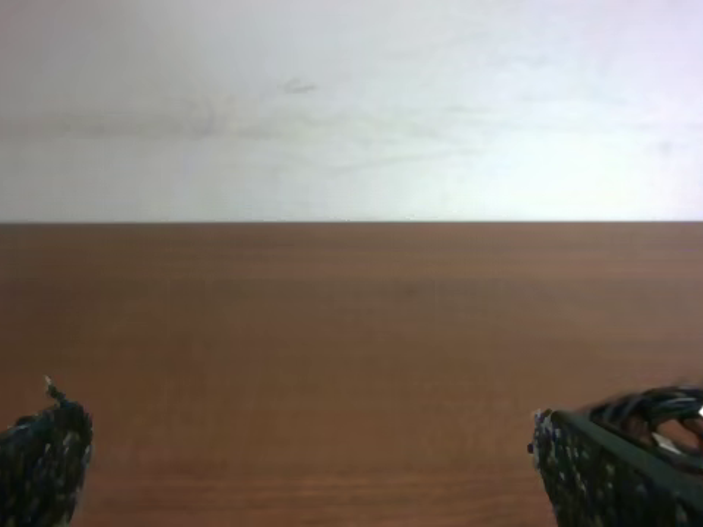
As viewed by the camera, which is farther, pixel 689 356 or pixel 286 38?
pixel 286 38

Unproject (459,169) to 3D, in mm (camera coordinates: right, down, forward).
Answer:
(135, -120, 610)

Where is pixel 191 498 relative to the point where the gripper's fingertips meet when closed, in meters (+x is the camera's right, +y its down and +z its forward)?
(-0.090, 0.107, 0.183)

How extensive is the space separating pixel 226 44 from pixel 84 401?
40.2 cm

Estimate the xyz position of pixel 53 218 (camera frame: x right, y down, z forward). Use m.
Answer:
(-0.411, -0.062, 0.629)

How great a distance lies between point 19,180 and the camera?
60.1 cm

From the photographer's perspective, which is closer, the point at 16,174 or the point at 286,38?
the point at 286,38

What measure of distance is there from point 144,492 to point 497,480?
0.708 feet

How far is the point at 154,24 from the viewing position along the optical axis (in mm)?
515

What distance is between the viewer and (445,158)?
603mm

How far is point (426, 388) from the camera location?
364mm

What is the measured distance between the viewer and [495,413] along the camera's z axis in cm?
34.4

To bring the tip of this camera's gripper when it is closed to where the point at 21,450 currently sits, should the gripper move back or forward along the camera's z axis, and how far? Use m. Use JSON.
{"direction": "back", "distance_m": 0.024}

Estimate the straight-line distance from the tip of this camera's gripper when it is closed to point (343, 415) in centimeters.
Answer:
25.5

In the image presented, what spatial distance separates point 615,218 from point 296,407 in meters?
0.521

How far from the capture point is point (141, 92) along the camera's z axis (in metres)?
0.551

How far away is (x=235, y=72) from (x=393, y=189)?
0.240 metres

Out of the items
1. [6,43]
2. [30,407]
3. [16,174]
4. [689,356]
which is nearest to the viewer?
[30,407]

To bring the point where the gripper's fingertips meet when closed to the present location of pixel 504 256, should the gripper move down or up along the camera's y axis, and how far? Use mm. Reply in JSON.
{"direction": "up", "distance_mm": 41}

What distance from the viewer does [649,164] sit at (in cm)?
61.2

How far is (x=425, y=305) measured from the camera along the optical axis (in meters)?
0.463

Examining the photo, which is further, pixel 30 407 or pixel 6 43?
pixel 6 43

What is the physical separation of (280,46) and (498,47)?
24.5 cm

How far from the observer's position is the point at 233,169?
1.977 ft

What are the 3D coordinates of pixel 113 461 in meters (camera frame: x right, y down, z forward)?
(-0.155, 0.129, 0.299)

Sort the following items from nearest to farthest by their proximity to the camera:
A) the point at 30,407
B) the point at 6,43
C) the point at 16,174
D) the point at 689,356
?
the point at 30,407 → the point at 689,356 → the point at 6,43 → the point at 16,174

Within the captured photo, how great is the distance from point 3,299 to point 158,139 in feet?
0.827
